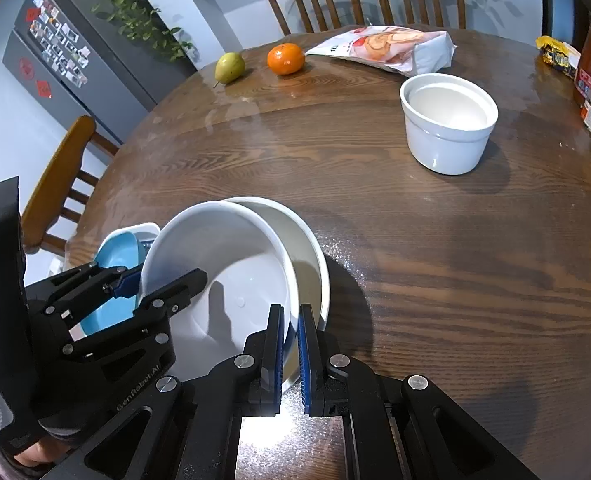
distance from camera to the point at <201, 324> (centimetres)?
The camera is 17.2 cm from the point at <201, 324>.
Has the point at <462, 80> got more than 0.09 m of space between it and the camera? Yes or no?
yes
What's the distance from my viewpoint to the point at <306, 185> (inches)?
That's 9.3 in.
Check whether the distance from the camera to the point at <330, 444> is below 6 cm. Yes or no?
no
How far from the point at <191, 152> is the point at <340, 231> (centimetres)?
Approximately 26.2 cm.
